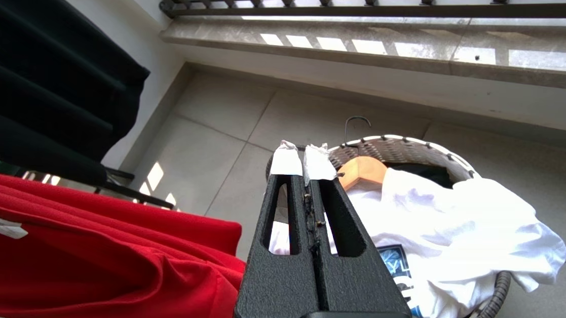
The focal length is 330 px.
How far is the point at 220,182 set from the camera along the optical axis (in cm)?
121.5

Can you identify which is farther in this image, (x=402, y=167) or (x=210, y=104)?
(x=210, y=104)

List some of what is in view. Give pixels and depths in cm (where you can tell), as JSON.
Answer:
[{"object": "tan wooden hanger", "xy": [363, 168]}, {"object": "basket", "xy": [403, 145], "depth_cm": 56.9}]

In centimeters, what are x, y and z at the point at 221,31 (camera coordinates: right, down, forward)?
(-21.7, -44.4, 115.0)

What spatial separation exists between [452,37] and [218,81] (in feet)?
3.47

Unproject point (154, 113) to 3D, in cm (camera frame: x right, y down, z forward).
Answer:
(-60.0, -21.3, 151.8)

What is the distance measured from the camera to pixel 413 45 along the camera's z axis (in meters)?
0.71

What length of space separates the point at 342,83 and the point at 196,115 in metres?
0.76

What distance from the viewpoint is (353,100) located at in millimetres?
1032

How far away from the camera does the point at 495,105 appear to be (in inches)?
28.15

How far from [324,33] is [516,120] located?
0.49 m

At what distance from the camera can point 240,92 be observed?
54.47 inches

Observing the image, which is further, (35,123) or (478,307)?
(35,123)

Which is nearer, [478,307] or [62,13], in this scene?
[478,307]

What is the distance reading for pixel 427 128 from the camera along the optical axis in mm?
907

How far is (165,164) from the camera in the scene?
4.717 feet

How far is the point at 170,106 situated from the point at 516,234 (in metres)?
1.47

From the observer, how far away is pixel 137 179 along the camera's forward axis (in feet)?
4.94
